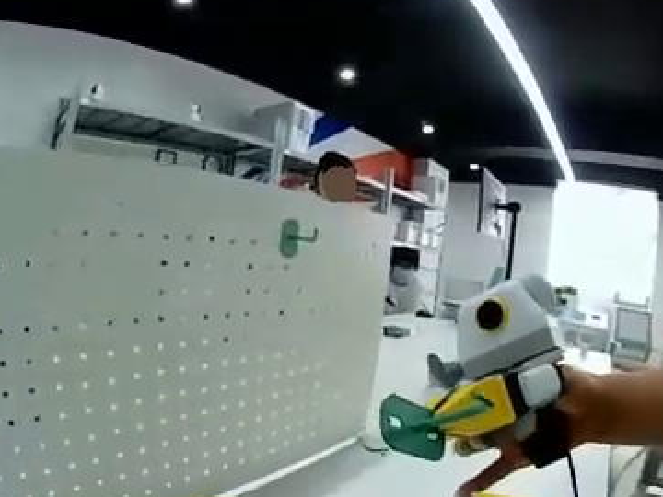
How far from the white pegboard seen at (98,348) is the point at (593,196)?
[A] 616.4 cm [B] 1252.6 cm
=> A
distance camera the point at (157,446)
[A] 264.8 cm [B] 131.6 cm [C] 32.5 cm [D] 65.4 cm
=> C
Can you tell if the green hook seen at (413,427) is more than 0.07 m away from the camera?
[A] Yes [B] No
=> A
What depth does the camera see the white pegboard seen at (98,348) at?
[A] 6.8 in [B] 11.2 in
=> B
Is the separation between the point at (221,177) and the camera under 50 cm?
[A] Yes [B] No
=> A
